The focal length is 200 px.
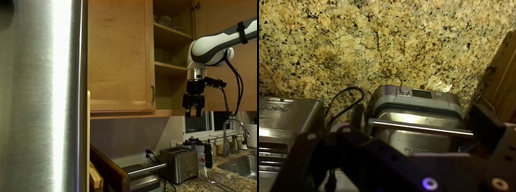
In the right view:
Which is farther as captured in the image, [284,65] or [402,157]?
[284,65]

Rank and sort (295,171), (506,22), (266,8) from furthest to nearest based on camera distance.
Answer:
(506,22)
(266,8)
(295,171)

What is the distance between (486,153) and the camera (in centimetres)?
63.1

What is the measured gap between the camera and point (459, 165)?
9.1cm

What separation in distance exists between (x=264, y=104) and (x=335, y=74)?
0.241 m

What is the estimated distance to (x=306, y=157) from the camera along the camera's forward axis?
9.0 centimetres

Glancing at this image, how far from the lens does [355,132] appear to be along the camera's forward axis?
0.114m

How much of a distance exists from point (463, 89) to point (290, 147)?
22.94 inches

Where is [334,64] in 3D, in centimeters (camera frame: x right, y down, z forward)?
(-17.3, -10.3, 62.9)

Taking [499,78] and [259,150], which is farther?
[499,78]

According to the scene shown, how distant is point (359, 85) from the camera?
0.669 meters

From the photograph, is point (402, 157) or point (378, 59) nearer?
point (402, 157)

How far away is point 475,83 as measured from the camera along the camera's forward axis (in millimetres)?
688

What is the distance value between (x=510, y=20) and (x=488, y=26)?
64 millimetres

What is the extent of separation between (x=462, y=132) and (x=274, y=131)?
0.501 m

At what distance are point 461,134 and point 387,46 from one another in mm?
335

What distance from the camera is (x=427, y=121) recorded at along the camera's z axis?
1.935 feet

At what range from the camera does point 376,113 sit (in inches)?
23.94

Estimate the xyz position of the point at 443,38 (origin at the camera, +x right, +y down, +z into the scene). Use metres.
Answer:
(0.173, -0.178, 0.610)

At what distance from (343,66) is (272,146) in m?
0.313

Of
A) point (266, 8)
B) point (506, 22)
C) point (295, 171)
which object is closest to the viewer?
point (295, 171)

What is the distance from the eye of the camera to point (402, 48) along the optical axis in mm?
617

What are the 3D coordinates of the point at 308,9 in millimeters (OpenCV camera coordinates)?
(-224, -247, 550)
